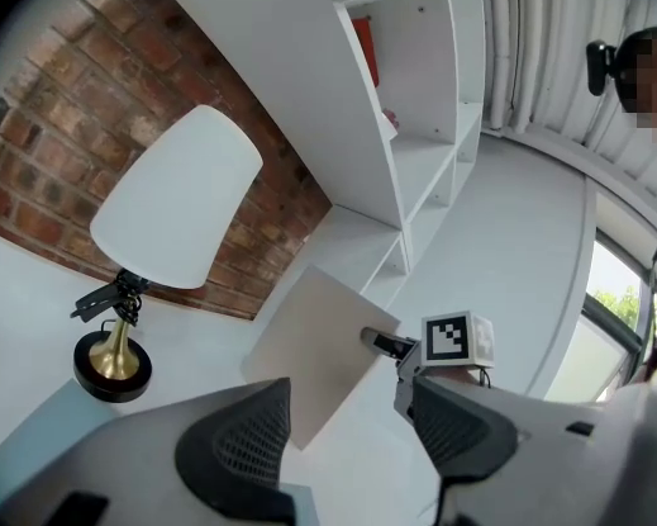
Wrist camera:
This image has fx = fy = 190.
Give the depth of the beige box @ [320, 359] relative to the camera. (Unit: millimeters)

337 mm

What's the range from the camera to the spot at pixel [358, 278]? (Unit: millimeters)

434 mm

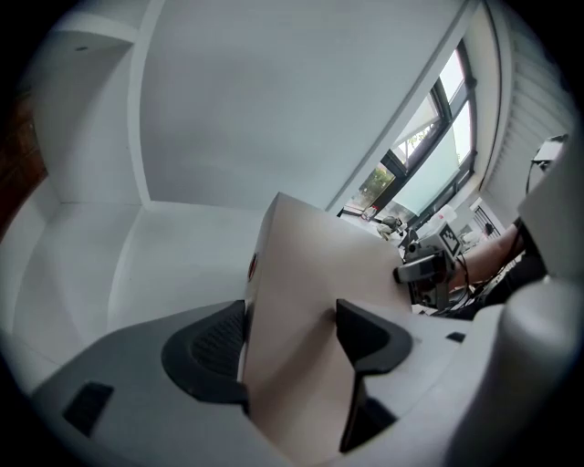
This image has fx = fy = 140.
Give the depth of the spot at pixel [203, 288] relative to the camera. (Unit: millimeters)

196 mm

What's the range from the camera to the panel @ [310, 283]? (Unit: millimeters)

99 mm

